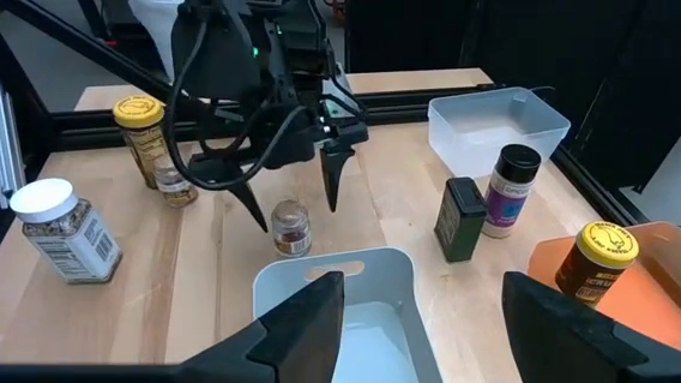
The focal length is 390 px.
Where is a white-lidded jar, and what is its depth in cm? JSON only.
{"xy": [65, 228], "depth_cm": 34.3}
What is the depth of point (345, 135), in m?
0.403
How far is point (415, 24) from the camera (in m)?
1.348
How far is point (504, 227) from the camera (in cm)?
47.1
